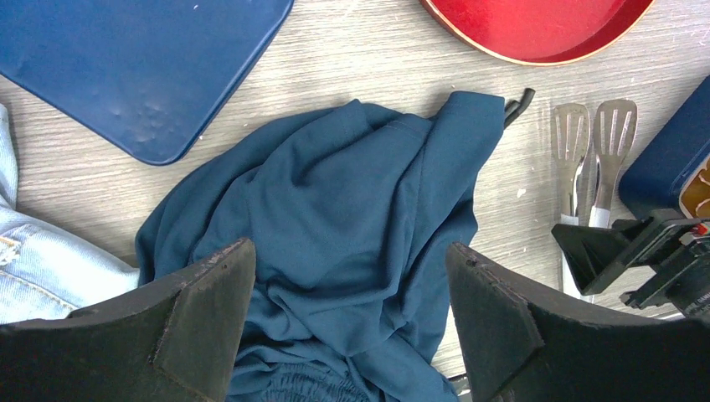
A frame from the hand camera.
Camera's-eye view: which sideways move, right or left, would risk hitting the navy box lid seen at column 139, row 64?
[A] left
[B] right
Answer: A
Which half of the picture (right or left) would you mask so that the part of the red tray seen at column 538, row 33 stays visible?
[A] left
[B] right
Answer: A
